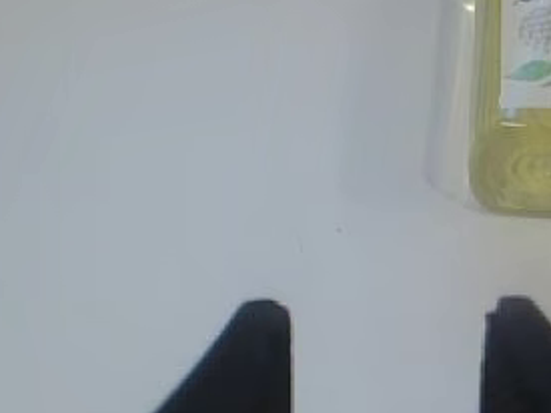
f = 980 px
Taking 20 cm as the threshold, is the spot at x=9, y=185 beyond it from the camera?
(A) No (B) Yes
(B) Yes
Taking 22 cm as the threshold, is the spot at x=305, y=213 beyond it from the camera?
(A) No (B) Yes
(B) Yes
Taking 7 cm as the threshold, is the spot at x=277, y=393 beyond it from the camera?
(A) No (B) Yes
(B) Yes
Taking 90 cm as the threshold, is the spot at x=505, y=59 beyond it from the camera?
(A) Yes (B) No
(B) No
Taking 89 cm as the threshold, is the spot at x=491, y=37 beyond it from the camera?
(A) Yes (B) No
(B) No
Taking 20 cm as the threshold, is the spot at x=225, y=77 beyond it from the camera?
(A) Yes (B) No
(A) Yes
